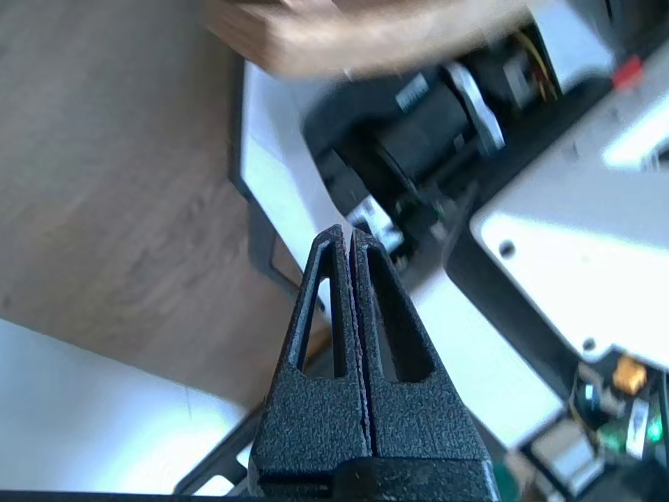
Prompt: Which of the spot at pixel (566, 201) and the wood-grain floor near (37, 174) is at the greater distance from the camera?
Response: The wood-grain floor near (37, 174)

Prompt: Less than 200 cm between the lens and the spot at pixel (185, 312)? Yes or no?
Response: Yes

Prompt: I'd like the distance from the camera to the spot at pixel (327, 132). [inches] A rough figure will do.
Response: 21 in

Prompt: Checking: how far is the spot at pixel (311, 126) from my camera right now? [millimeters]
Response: 525 mm

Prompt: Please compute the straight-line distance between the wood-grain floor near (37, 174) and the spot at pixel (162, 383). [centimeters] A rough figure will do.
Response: 51 cm

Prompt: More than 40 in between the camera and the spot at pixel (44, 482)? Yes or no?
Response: No

